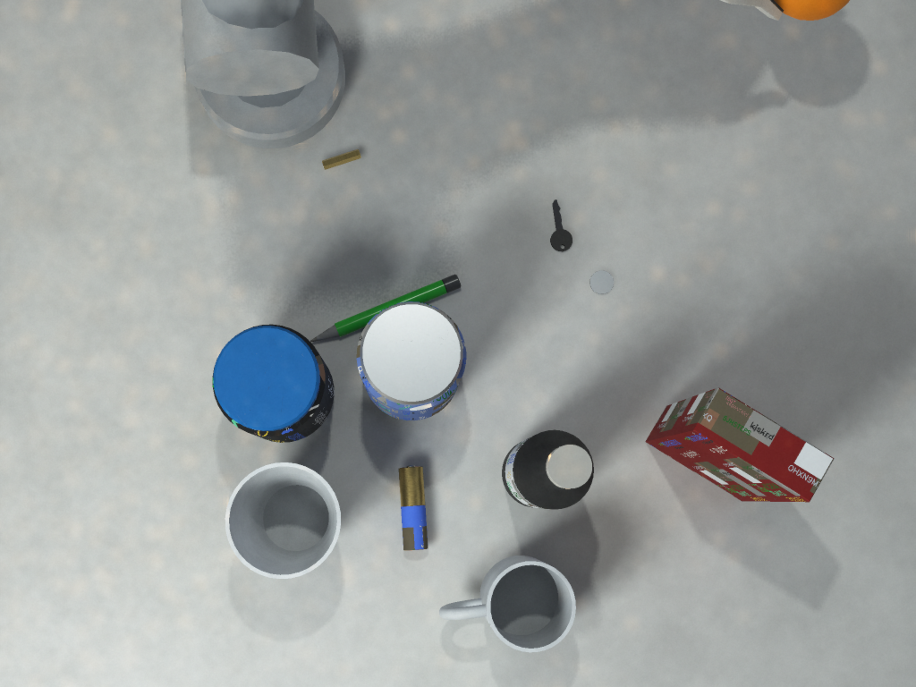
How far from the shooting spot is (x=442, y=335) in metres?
0.923

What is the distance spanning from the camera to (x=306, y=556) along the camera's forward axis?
100.0 cm

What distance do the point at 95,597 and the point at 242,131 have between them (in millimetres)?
417

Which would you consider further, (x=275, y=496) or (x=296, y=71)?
(x=275, y=496)

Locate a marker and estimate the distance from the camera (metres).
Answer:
(366,315), 1.061 metres

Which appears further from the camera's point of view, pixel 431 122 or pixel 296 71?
pixel 431 122

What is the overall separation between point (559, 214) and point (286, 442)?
313 mm

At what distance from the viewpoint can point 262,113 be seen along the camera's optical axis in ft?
3.469

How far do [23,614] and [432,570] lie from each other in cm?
34.7

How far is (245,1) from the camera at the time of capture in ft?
2.752

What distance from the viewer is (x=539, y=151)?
3.605 feet

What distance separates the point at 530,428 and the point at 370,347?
20.9cm

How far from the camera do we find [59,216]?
3.526 feet

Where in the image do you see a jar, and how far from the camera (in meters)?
(273, 384), 0.927 meters

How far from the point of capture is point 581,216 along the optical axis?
1093 millimetres

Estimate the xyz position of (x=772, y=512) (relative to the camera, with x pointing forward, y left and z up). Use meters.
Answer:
(1.066, -0.274, -0.147)

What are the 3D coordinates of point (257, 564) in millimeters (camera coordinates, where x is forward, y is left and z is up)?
(949, 156, -171)

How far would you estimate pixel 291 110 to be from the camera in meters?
1.059
